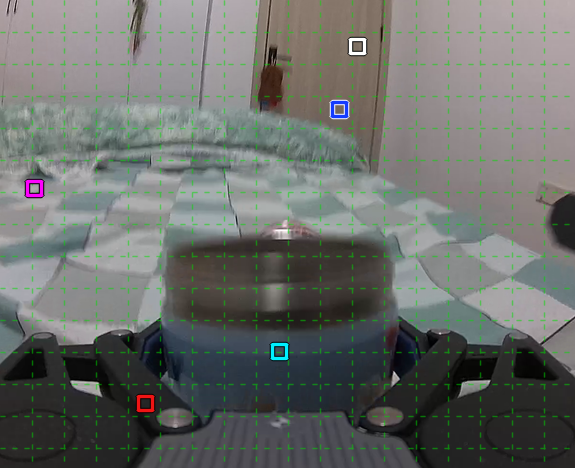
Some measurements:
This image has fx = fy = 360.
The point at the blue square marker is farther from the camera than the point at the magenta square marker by 161.9 cm.
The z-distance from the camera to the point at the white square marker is 210.9 cm.
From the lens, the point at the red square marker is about 6.5 cm away.
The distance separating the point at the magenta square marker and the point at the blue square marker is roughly 197.2 cm.
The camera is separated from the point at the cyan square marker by 8.9 cm.
